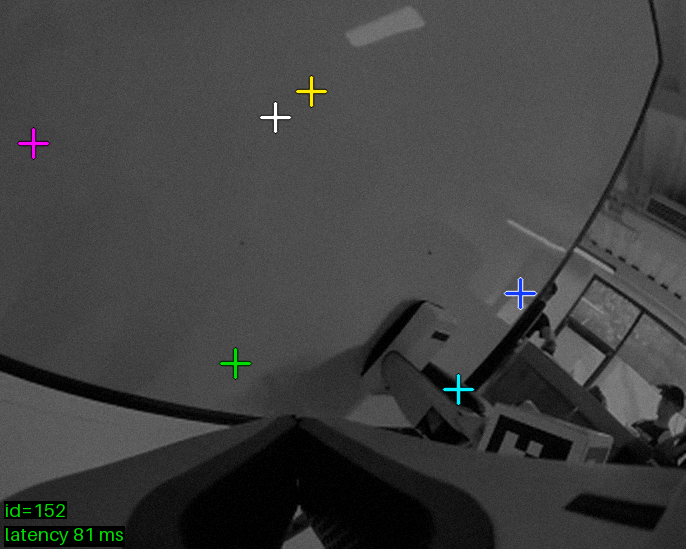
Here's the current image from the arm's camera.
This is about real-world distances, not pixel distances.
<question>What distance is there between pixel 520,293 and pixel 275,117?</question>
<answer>44.2 centimeters</answer>
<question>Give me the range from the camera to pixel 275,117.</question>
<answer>17.5 centimeters</answer>
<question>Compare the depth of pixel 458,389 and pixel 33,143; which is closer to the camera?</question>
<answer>pixel 33,143</answer>
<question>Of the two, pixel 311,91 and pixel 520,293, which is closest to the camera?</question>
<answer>pixel 311,91</answer>
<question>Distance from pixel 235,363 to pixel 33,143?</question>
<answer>23.7 centimeters</answer>
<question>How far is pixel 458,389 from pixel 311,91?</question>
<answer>30.0 centimeters</answer>
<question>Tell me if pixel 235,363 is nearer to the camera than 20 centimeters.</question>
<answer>no</answer>
